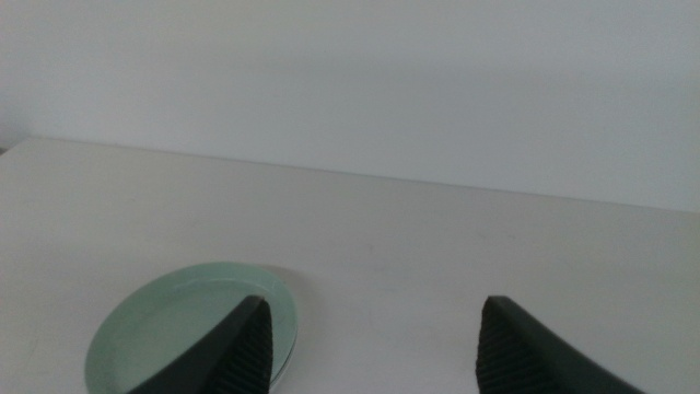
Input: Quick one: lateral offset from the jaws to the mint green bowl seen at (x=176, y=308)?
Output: left: 0.182 m
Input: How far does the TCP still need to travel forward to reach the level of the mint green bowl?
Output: around 0.328 m
